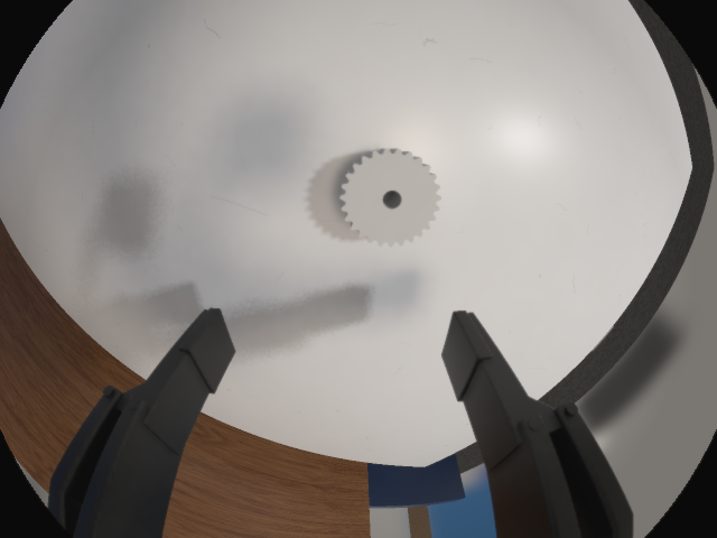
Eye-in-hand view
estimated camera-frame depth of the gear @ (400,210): 10cm
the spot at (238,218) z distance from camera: 12cm
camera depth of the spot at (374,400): 19cm
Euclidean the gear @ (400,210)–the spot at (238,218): 8cm
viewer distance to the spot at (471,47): 8cm
